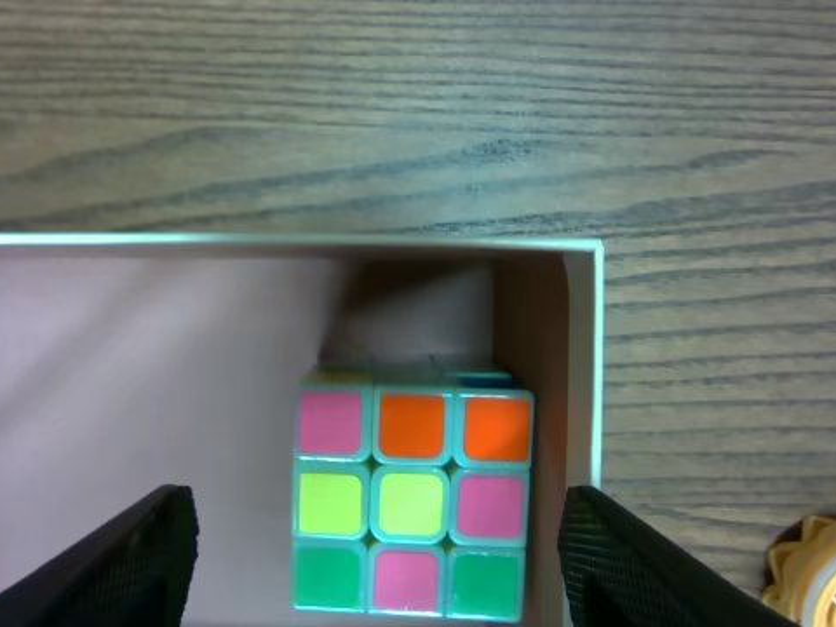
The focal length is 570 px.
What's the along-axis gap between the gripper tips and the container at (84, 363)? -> 0.095 m
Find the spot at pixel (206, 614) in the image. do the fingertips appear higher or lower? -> Higher
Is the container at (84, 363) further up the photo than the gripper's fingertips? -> Yes
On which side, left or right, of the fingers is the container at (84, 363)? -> Left
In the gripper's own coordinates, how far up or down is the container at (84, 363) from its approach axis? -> Down 0.025 m
